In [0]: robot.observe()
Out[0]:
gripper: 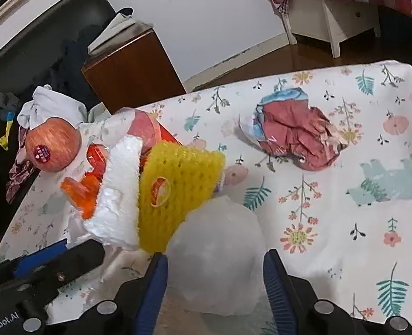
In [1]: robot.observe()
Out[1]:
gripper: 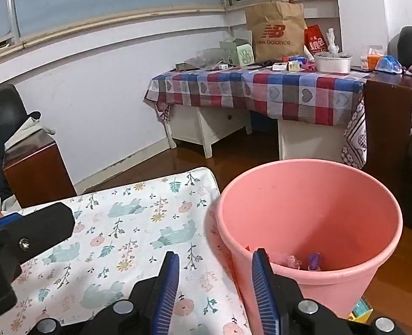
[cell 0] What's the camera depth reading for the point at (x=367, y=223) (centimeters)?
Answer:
Approximately 13cm
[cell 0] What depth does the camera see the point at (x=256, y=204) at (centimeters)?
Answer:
Approximately 18cm
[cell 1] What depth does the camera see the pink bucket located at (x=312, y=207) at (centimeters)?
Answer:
Approximately 39cm
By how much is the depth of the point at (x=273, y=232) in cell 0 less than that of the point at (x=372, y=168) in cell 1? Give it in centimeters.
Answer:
68cm
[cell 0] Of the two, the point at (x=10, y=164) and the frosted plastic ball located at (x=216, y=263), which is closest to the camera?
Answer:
The frosted plastic ball located at (x=216, y=263)
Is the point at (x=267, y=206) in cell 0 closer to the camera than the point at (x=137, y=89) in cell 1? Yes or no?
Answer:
Yes
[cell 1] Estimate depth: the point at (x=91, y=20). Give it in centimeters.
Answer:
Approximately 123cm
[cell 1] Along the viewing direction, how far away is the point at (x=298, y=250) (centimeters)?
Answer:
Approximately 43cm
